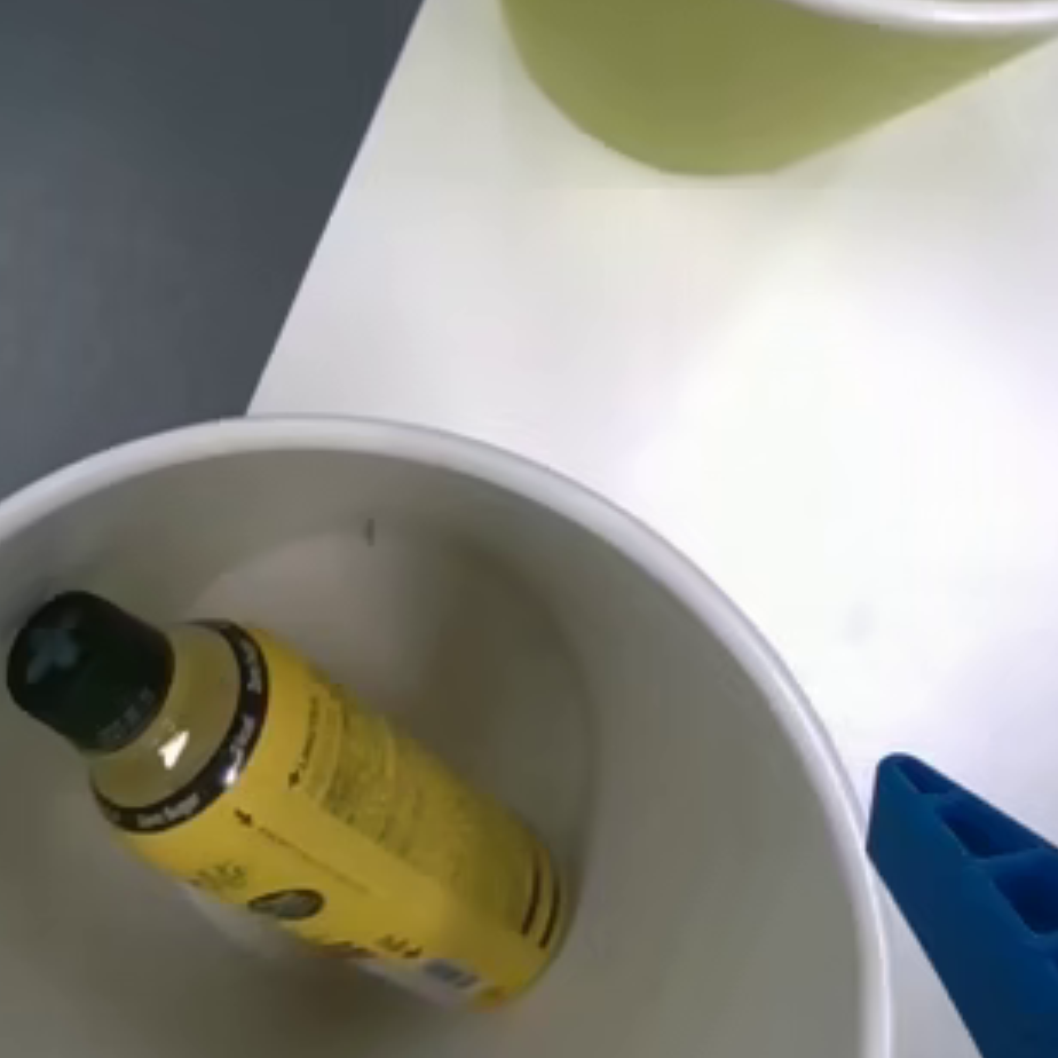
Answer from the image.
To fit around the plastic bottle @ (321, 805), the fingers should spread 5.8cm.
The distance from the camera to the plastic bottle @ (321, 805) is 32.3cm.
